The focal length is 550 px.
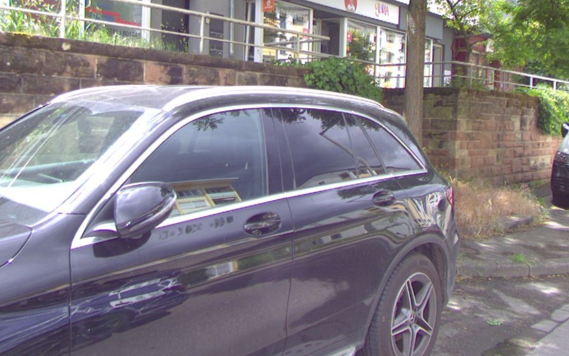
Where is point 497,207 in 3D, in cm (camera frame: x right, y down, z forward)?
(258, 33, 731)

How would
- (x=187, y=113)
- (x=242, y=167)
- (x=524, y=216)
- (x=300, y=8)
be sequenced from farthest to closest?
(x=300, y=8), (x=524, y=216), (x=242, y=167), (x=187, y=113)

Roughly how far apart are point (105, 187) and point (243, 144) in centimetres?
128

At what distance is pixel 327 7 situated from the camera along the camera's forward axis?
13.3m

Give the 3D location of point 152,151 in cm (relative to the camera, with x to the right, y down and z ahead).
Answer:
(-52, -10, 211)

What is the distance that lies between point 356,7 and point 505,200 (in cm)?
797

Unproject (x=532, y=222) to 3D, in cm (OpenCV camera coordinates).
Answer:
(315, 53, 773)

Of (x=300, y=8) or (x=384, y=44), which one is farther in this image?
(x=384, y=44)

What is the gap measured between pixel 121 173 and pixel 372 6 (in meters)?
12.5

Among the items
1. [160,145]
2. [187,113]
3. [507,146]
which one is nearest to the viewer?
[160,145]

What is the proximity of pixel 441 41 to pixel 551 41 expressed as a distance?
1384 cm

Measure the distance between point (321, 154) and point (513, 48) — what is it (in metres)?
9.85

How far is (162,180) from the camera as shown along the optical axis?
11.1 feet

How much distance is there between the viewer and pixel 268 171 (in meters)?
3.88

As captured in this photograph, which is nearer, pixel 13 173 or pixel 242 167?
pixel 13 173

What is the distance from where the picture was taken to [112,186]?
12.3ft

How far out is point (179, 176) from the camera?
3911 mm

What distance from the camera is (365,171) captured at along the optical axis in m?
3.24

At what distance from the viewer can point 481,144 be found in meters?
10.5

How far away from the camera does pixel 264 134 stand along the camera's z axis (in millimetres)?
2751

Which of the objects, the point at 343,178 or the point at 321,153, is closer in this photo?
the point at 321,153

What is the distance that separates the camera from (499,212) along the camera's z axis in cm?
729

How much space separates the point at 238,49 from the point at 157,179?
8780mm
